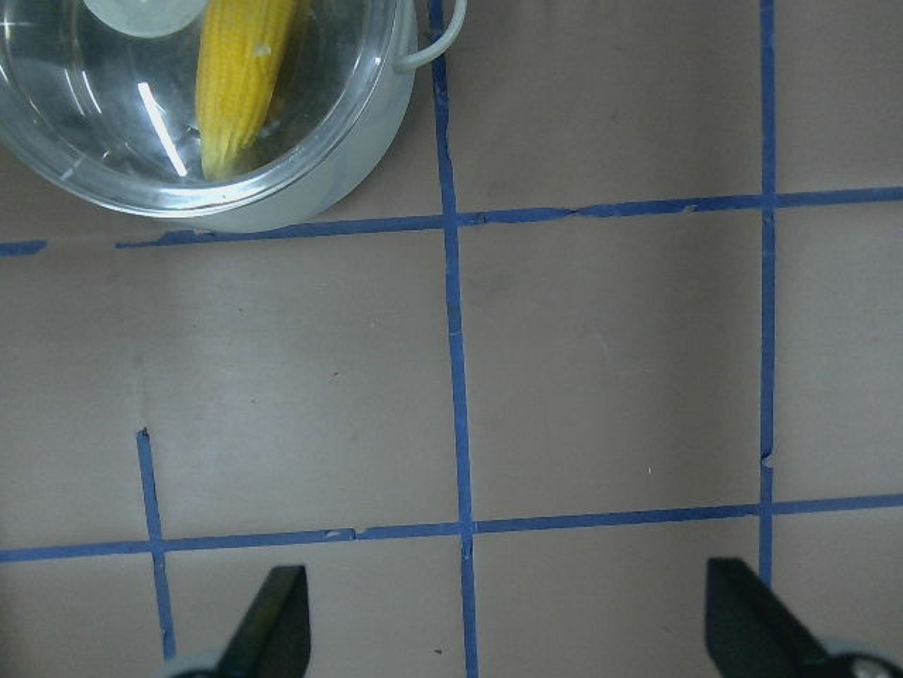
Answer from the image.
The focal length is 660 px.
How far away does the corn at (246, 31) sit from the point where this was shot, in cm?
37.1
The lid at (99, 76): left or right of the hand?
left
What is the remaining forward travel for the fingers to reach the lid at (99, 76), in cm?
24.4
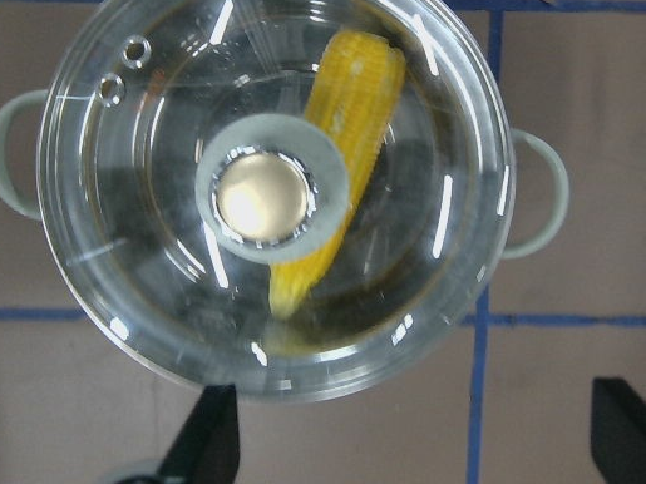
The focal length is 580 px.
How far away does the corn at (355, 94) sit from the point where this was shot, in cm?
34.6
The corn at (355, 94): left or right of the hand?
left
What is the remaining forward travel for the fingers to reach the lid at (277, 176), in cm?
10.9
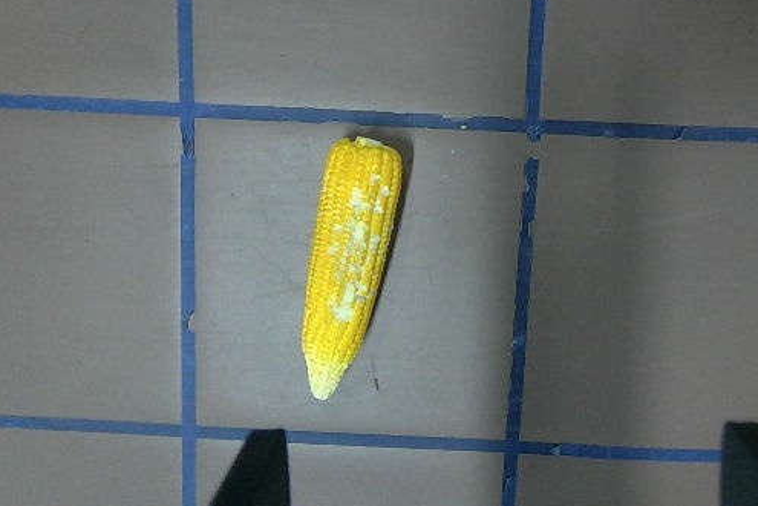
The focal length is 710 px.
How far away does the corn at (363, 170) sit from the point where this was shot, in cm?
45.2
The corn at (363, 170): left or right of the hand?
left
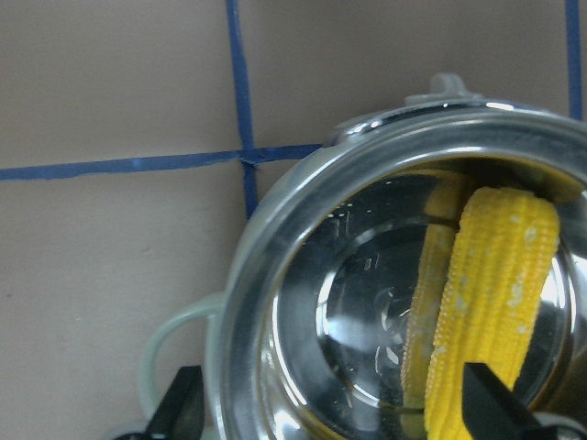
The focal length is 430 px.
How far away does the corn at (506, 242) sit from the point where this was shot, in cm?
21.9
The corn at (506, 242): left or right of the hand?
right
